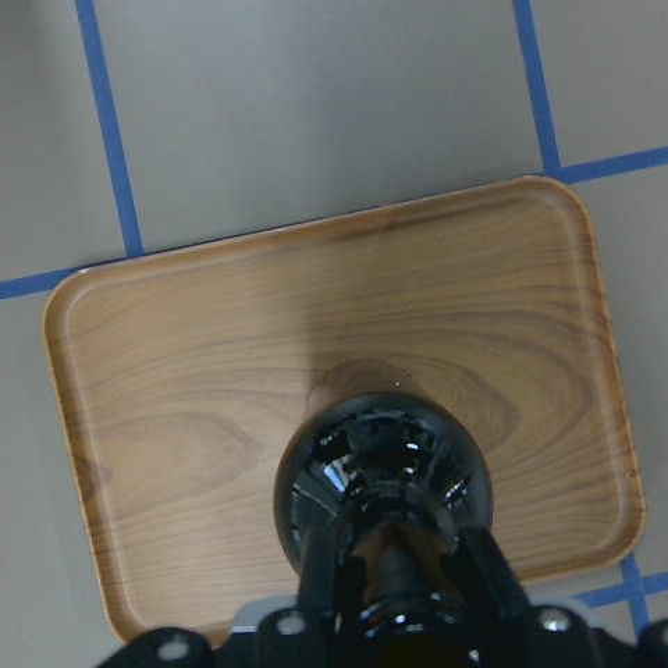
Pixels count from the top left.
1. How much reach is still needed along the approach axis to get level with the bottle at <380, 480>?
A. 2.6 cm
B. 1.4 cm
A. 2.6 cm
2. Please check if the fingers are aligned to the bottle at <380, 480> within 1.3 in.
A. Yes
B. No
A. Yes
